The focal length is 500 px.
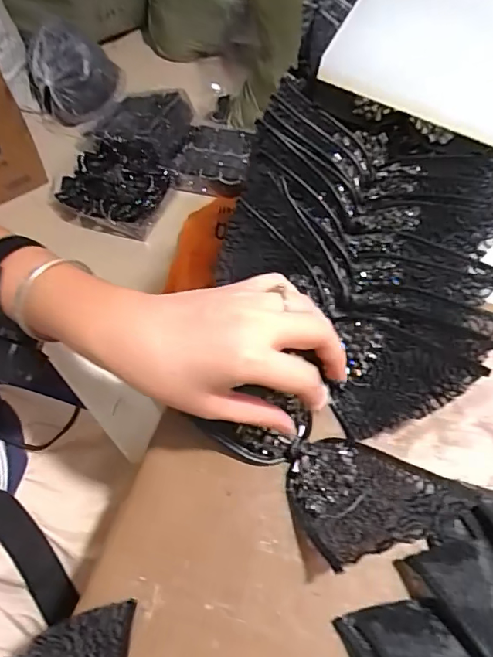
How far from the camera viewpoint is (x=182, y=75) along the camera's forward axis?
1.605 meters

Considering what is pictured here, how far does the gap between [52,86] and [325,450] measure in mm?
1432

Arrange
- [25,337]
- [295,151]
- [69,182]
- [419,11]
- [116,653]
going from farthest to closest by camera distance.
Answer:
[69,182]
[419,11]
[295,151]
[25,337]
[116,653]

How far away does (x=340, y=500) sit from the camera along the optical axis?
0.346 meters

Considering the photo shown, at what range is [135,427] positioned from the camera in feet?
1.468

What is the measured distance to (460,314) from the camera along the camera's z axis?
36.4 cm

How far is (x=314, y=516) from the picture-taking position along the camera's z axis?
13.44 inches

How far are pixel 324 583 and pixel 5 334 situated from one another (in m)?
0.284

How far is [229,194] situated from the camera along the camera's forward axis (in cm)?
130.3

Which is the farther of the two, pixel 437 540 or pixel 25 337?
pixel 25 337

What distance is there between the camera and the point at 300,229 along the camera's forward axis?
39.8 centimetres

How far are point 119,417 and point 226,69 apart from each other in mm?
1405

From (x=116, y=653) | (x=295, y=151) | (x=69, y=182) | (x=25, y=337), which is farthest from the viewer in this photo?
(x=69, y=182)

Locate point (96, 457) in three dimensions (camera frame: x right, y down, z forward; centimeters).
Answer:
(-15.4, 13.2, 51.3)

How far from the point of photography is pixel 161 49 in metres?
1.671

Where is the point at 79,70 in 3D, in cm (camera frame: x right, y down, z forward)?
(-46.4, -71.4, 139.1)

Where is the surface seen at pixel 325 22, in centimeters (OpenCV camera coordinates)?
(7.3, -28.2, 46.3)

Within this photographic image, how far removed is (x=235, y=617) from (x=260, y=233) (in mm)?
271

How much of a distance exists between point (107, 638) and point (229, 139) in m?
1.310

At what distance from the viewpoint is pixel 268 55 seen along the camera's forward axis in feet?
4.288

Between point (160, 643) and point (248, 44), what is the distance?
142.2 cm

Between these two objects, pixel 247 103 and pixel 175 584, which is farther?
pixel 247 103

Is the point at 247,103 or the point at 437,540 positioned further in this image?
the point at 247,103
